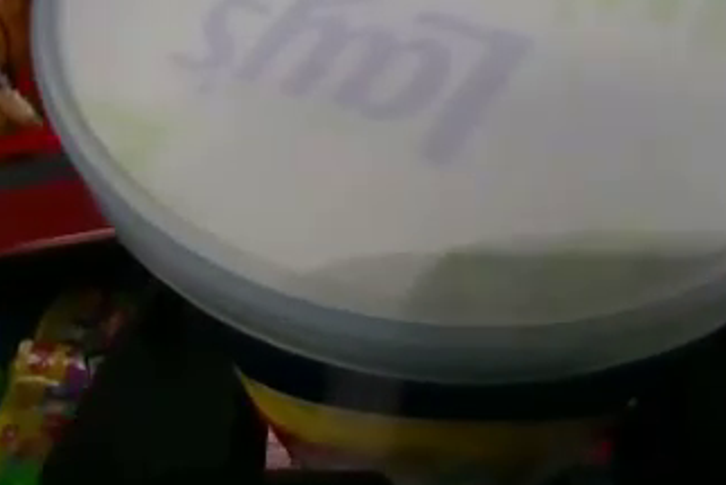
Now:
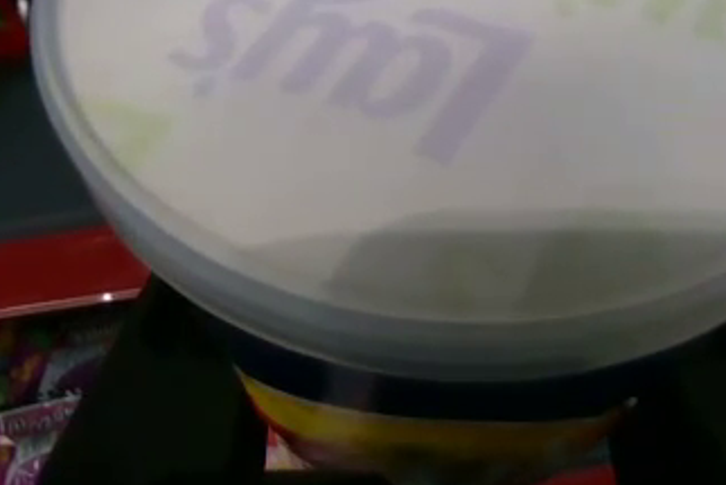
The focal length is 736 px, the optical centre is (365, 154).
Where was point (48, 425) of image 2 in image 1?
hidden
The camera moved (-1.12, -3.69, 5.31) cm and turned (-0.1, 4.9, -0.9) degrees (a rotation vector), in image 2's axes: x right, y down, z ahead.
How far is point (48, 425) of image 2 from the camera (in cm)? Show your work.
In image 1: hidden, so can't triangulate
Depth ≈ 68.5 cm
